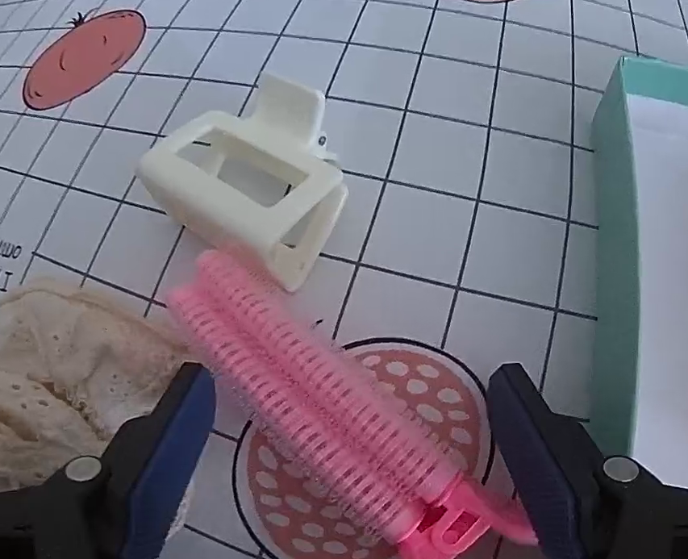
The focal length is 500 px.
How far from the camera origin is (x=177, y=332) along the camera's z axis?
0.420ft

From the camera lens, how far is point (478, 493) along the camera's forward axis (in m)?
0.098

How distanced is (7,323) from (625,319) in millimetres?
163

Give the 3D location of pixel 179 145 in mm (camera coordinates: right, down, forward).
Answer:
(-47, -38, 133)

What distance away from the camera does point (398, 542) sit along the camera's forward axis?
9.7 cm

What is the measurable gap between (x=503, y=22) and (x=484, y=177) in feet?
0.255

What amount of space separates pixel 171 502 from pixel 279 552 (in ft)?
0.151

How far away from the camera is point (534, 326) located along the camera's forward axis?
13.1cm

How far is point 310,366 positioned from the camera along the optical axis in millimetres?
109

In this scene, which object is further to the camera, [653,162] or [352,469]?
[653,162]

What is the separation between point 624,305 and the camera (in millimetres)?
107

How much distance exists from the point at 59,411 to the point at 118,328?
27 mm

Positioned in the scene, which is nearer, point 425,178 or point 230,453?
point 230,453

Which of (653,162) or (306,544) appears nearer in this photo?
(306,544)

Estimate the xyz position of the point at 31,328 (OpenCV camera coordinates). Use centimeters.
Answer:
(-8.6, 1.5, 11.7)

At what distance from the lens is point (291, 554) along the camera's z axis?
0.116m

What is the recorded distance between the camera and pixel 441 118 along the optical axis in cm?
16.0

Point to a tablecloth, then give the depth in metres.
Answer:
(419, 123), 0.160 metres
